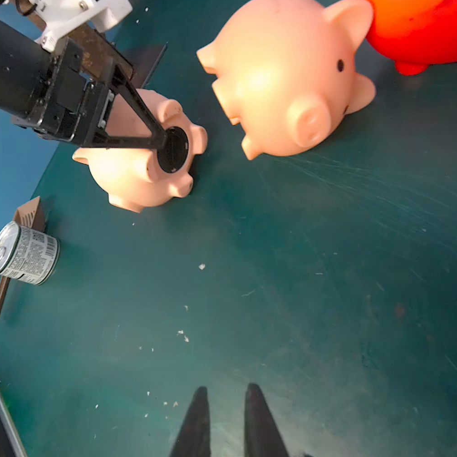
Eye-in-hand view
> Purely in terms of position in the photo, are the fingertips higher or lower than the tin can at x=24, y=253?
Lower.
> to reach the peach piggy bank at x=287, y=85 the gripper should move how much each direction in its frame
46 mm to the right, 79 mm up, 170 mm forward.
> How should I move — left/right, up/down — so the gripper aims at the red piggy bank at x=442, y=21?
136 mm to the right, 113 mm up.
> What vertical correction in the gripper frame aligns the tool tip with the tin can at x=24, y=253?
131 mm down.
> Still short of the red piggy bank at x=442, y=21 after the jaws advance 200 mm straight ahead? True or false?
False.
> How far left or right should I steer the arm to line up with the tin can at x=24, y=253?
282 mm to the left.
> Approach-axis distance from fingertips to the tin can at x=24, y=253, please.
315 mm.
